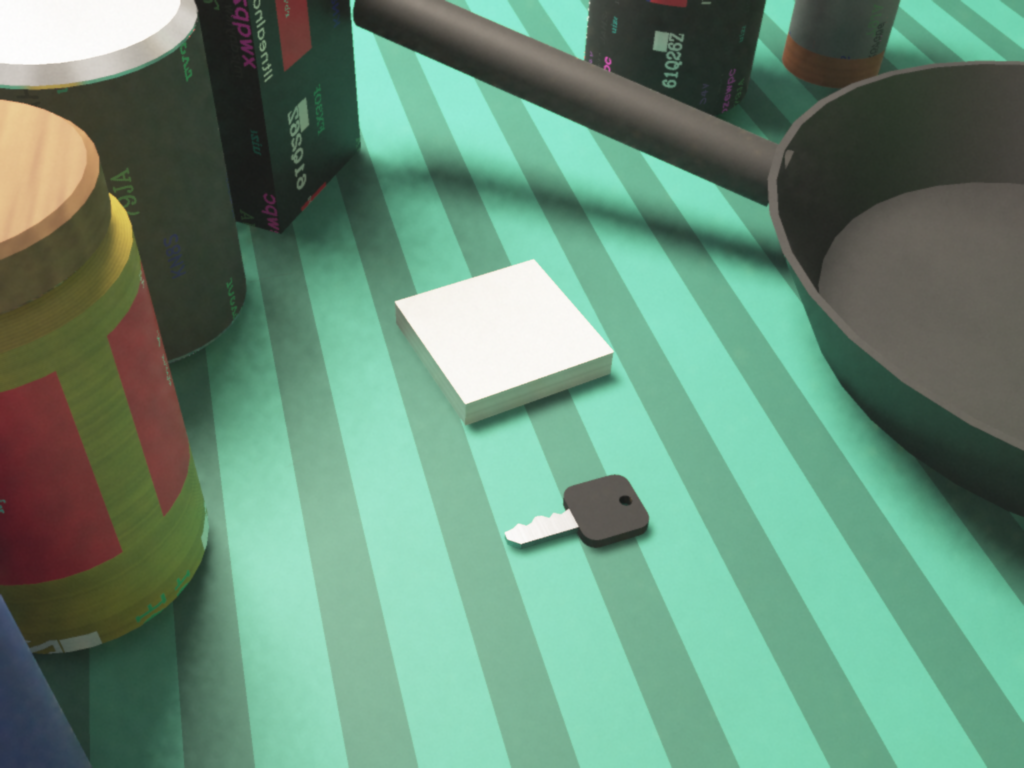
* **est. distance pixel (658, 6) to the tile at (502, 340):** 17.3 centimeters
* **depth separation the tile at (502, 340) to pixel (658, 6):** 7.9 centimeters
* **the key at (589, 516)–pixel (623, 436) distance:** 3.8 centimeters
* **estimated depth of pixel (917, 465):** 33.2 centimeters
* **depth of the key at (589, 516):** 30.8 centimeters
